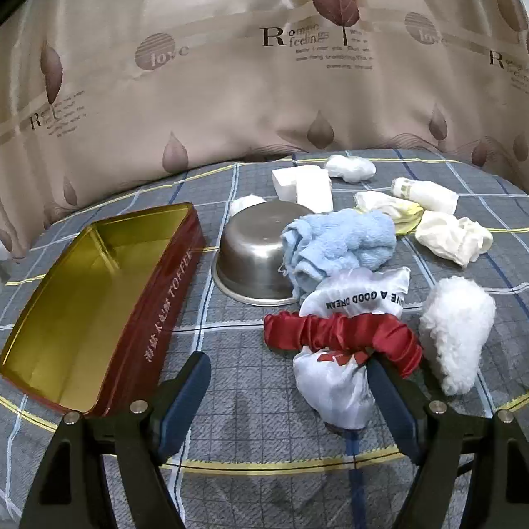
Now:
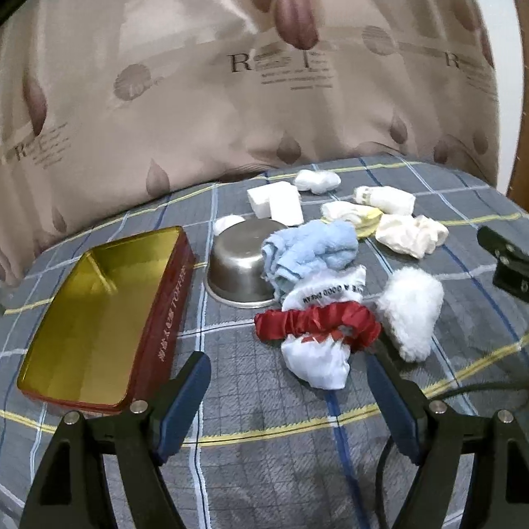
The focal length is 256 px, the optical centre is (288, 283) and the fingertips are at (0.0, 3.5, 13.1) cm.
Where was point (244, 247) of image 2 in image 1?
[262, 231]
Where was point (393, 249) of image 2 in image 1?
[434, 252]
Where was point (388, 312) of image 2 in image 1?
[436, 332]
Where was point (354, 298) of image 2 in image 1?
[392, 311]
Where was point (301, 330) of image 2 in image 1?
[320, 344]
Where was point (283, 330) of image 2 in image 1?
[297, 339]
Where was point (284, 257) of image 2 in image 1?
[309, 248]
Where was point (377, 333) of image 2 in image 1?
[418, 360]
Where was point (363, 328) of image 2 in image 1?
[401, 354]
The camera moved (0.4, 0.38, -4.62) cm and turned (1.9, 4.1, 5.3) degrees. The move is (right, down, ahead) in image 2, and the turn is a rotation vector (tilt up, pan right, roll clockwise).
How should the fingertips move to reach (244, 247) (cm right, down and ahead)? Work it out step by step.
Match in image 1: (262, 231)
Lens distortion: small
Without the rotation = (262, 231) rotated by (-1.9, -4.1, -5.3) degrees = (239, 243)
Parallax in x = 239 − 244 = -5 px, too small to triangulate
Estimated depth ≈ 26.3 cm
Right of the camera = (x − centre x) × depth / focal length = (244 − 288) × 26.3 / 256 = -4.5 cm
Down from the camera = (y − centre y) × depth / focal length = (247 − 283) × 26.3 / 256 = -3.7 cm
Offset = (right, down, depth) − fingertips = (-4.5, -3.7, 26.3) − (0.0, 3.5, 13.1) = (-4.5, -7.2, 13.2) cm
If I closed now, would that point be between the fingertips? no
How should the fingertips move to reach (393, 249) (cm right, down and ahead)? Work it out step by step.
Match in image 1: (434, 252)
Lens distortion: too large to triangulate
Estimated depth ≈ 28.2 cm
Right of the camera ≈ 12.3 cm
Down from the camera ≈ -4.1 cm
Offset = (right, down, depth) − fingertips = (12.3, -4.1, 28.2) − (0.0, 3.5, 13.1) = (12.3, -7.6, 15.1) cm
If I closed now, would that point be between the fingertips? no
